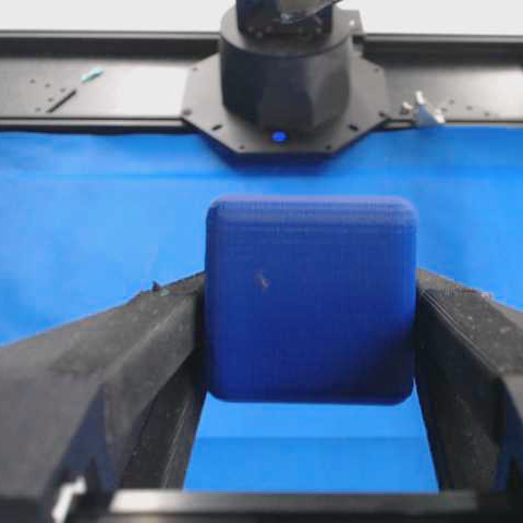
true width of the blue block: 0.042 meters
depth at the blue block: 0.138 meters
